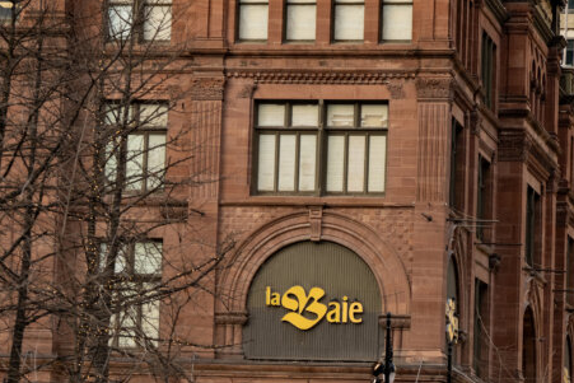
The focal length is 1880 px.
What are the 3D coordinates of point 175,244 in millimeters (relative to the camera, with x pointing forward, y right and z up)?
(61799, -3641, -1748)

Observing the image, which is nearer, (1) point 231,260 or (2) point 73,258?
(2) point 73,258

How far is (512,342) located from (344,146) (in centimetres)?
1410

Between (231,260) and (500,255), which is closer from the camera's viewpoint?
(231,260)

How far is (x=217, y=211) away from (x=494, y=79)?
1466 cm

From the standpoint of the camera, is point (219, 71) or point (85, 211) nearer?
point (85, 211)

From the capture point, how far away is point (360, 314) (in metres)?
61.1

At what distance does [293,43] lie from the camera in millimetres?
62189

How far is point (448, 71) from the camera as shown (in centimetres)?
6132

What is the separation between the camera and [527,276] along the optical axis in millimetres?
73630

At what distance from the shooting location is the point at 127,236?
1417 inches

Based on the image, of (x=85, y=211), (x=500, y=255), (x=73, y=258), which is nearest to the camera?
(x=85, y=211)

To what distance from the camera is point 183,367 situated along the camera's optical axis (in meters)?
47.7

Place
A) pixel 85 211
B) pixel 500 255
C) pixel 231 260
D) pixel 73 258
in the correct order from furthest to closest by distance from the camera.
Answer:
pixel 500 255, pixel 231 260, pixel 73 258, pixel 85 211

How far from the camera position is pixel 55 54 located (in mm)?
33853

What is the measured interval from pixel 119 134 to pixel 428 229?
1040 inches

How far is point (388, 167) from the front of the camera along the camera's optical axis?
61.4 meters

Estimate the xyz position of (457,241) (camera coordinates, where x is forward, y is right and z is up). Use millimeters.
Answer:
(63676, 5774, -1676)

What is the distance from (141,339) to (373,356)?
944 inches

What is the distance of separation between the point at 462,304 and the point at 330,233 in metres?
6.22

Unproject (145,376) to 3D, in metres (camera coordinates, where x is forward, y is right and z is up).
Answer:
(58.70, -4.38, -5.73)

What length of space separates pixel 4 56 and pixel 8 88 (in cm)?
120

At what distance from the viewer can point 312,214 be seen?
6146 centimetres
